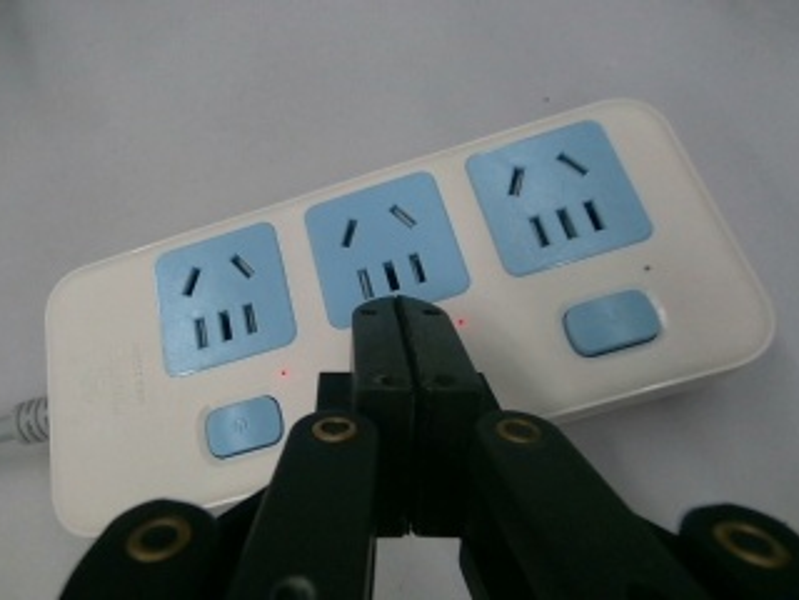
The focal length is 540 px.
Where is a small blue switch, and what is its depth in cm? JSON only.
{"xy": [612, 323], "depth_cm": 11.5}
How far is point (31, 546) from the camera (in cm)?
15.6
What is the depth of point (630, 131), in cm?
13.0
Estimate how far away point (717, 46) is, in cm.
16.4
